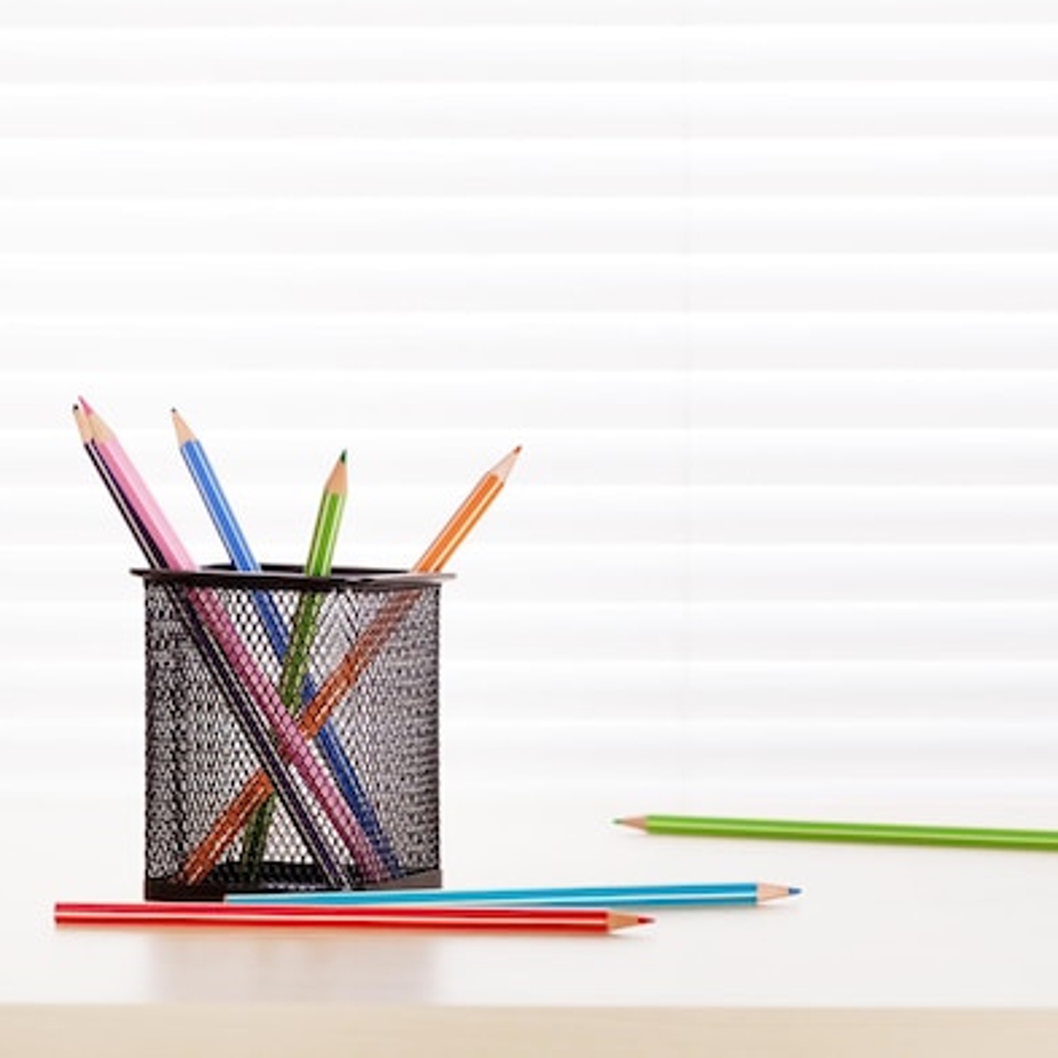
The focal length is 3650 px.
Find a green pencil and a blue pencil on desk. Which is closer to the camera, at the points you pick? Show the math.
Green pencil: at (862, 830), depth ≈ 118.6 cm
Blue pencil on desk: at (550, 895), depth ≈ 106.1 cm
Comparison: 106.1 < 118.6
Closer: blue pencil on desk
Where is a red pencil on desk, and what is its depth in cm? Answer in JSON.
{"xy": [335, 919], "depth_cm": 102.7}
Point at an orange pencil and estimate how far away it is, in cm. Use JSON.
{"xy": [354, 668], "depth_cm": 108.9}
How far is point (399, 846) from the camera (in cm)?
109.9
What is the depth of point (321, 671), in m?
1.09
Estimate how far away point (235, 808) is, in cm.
107.7
